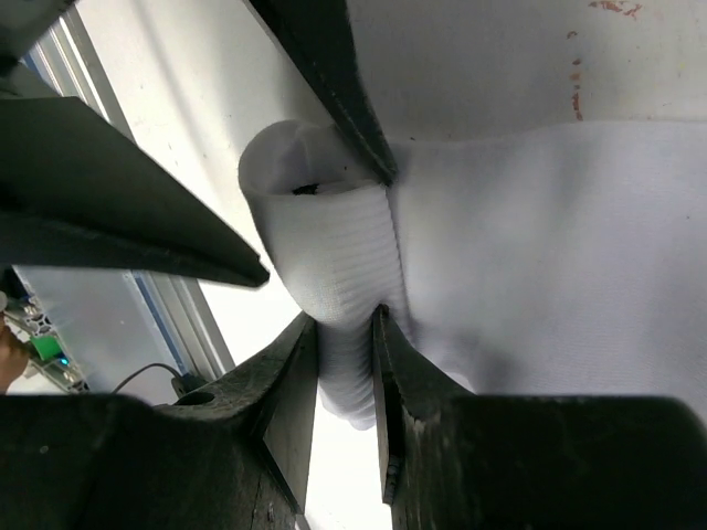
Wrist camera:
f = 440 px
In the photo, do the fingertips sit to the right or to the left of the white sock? Left
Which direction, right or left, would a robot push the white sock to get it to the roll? Left
